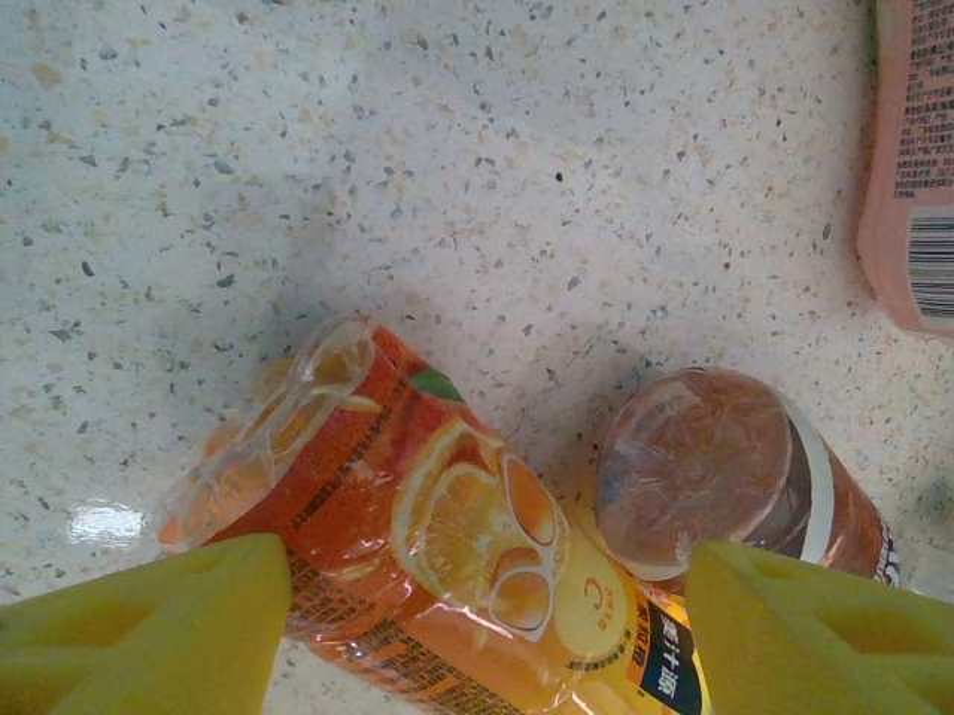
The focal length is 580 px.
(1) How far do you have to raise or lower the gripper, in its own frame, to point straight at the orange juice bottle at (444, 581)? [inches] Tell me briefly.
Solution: Moving 0.4 inches down aligns it.
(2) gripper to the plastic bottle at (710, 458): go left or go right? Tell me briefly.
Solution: Right for the plastic bottle at (710, 458).
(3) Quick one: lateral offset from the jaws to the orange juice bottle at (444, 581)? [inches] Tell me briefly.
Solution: Just about 0.3 inches to the left.
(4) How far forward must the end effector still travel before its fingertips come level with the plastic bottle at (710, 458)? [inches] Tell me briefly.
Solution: 1.8 inches.
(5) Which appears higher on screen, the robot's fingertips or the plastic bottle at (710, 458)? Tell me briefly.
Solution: The plastic bottle at (710, 458) is higher in the picture.
